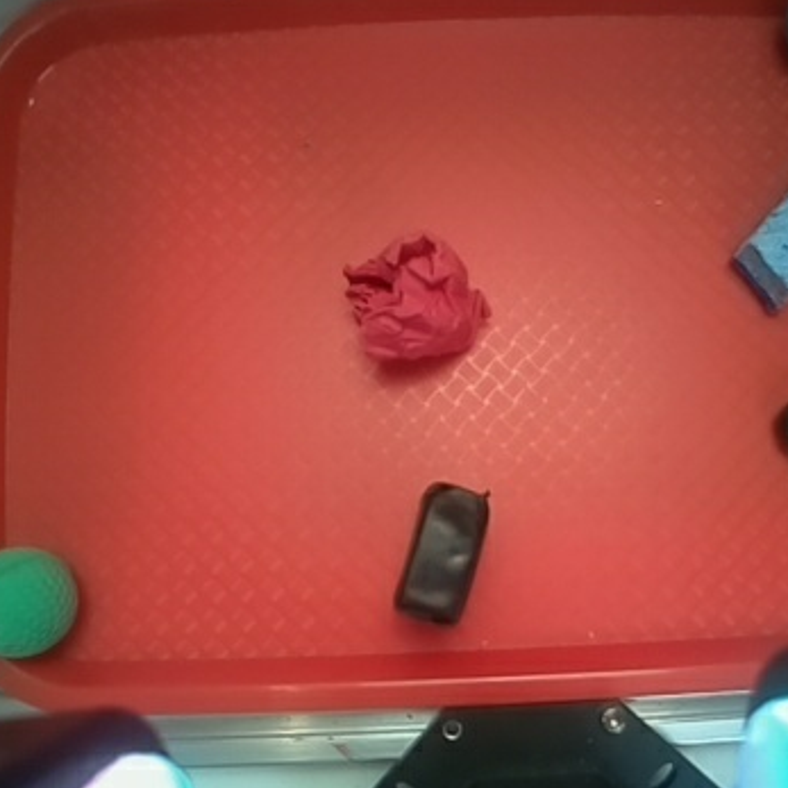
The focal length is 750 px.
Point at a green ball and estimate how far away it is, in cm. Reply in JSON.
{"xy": [19, 602], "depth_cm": 26.0}
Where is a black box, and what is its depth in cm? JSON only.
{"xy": [443, 555], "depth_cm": 25.0}
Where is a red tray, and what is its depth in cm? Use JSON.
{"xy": [194, 205], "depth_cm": 30.3}
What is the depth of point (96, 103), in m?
0.306
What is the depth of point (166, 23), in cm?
30.5
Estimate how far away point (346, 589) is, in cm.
29.1
